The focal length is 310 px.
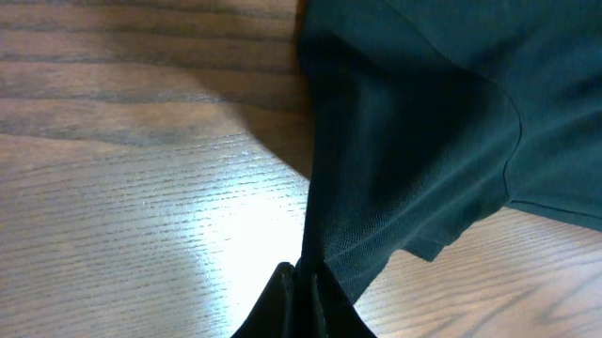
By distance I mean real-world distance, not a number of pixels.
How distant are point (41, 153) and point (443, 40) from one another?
8.22 inches

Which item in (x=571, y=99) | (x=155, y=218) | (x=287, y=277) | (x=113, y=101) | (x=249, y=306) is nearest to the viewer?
(x=287, y=277)

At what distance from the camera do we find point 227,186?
0.161 meters

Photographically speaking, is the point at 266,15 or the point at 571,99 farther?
the point at 571,99

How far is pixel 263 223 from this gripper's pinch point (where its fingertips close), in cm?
8.2

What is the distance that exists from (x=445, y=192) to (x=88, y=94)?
7.84 inches

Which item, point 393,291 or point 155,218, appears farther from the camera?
point 393,291

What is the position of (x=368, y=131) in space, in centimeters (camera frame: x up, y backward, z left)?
(2.1, -16.9, -3.6)

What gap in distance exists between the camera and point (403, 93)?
6.92 inches

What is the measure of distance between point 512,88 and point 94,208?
0.251m

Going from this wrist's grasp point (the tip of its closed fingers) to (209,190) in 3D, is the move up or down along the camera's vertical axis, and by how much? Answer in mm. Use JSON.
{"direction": "up", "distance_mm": 23}

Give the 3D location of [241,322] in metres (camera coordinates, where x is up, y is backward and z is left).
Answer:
(-0.097, -0.192, 0.039)

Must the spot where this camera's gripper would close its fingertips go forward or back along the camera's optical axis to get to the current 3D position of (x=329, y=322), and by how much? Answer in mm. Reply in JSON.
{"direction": "back", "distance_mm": 35}

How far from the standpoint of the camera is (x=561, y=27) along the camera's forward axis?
19.0cm

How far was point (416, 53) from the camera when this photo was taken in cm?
17.1

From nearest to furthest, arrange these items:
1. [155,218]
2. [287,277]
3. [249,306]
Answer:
[287,277] < [155,218] < [249,306]

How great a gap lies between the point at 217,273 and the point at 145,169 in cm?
7.2

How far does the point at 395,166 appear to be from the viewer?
0.572 ft

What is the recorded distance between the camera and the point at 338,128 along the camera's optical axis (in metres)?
0.160

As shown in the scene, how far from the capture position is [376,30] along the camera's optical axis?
15.8cm

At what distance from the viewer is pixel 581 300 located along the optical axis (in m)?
0.305

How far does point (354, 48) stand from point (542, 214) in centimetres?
20.9

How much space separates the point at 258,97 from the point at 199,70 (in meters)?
0.029

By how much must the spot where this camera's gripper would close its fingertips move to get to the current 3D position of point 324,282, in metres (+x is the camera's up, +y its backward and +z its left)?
(0.005, 0.017, -0.006)

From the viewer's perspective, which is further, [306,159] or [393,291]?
[393,291]

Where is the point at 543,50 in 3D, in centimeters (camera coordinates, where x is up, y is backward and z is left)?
(7.6, -19.2, -15.3)

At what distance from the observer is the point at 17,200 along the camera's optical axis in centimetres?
13.4
